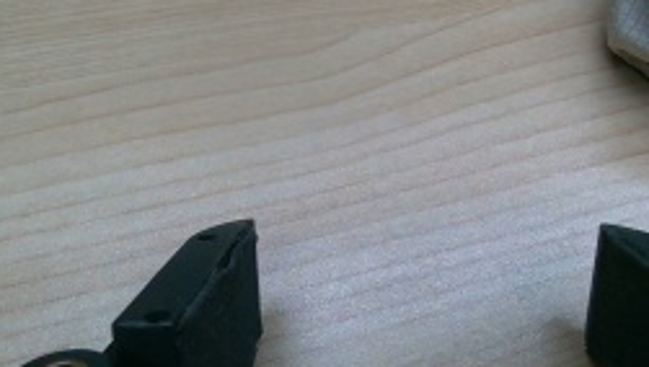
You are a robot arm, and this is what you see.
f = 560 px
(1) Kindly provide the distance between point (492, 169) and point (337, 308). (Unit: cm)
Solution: They're about 4.8cm apart.
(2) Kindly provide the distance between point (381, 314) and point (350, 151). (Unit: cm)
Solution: They're about 4.0cm apart.
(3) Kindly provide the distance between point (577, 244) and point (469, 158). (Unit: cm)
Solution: They're about 3.0cm apart.
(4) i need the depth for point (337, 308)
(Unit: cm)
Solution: Looks like 10.8cm.
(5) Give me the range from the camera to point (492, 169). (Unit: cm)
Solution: Its depth is about 12.4cm.
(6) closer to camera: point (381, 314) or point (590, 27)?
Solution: Going with point (381, 314).
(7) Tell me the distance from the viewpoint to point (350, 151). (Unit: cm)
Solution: 13.0cm.
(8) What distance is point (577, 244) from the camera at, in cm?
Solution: Depth: 11.2cm.
